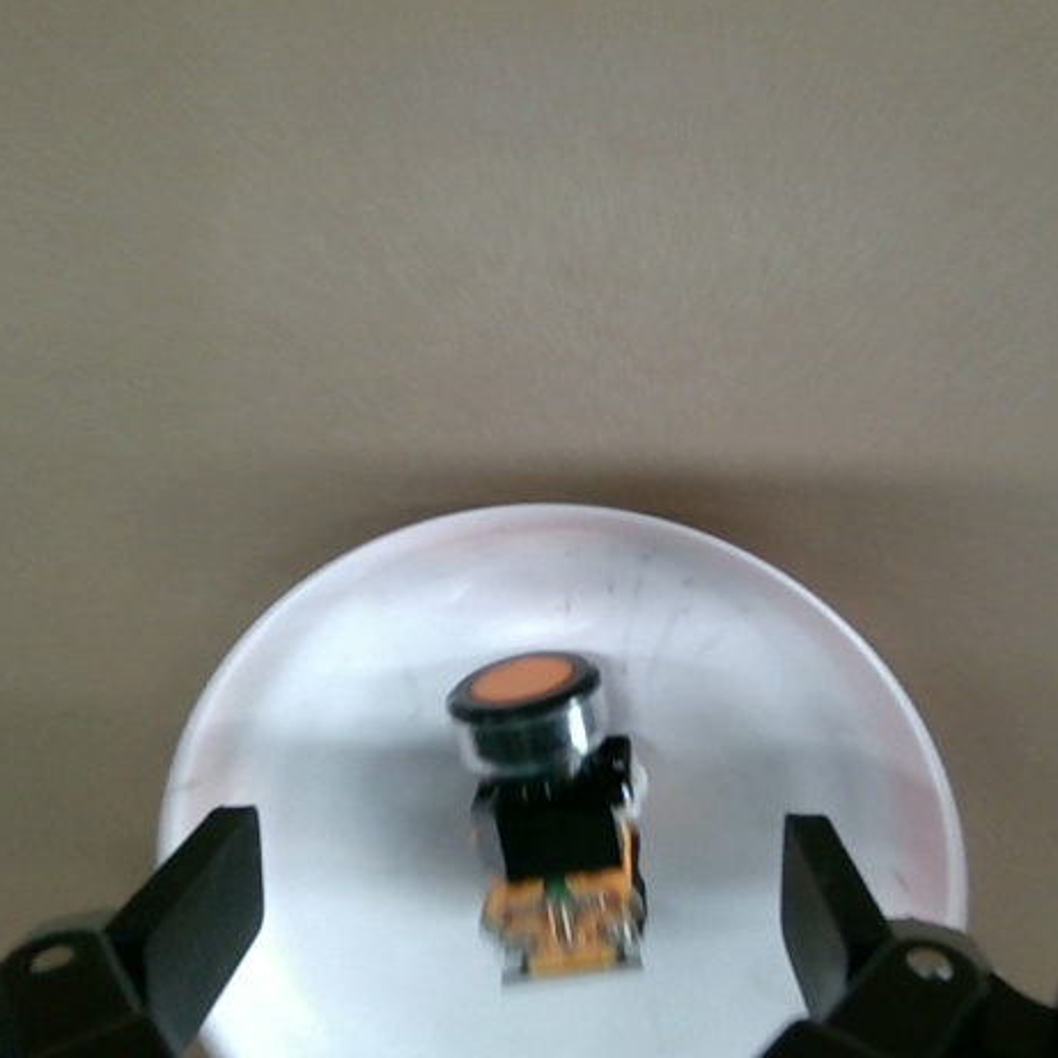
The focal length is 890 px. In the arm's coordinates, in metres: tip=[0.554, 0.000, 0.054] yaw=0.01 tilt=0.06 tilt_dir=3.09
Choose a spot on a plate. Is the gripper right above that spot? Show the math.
Plate: at (758, 708)
Spot straight below the gripper: (544, 777)
Error right in the image ≈ 0.049 m
Error up in the image ≈ 0.007 m
Image right, in the arm's axes = (cos(yaw), sin(yaw)) = (cos(0.01), sin(0.01)) = (1.000, 0.010)
Image up, in the arm's axes = (-sin(yaw), cos(yaw)) = (-0.010, 1.000)
Move = error right × image right + error up × image up = 0.049 × (1.000, 0.010) + 0.007 × (-0.010, 1.000) = (0.049, 0.007) m
New position = tip + move = (0.554, 0.000) + (0.049, 0.007) = (0.603, 0.007) m
Length of the move = √(0.049² + 0.007²) = 0.049 m
Lined up (within 0.02 m)? 0.049 ≥ 0.02, so no
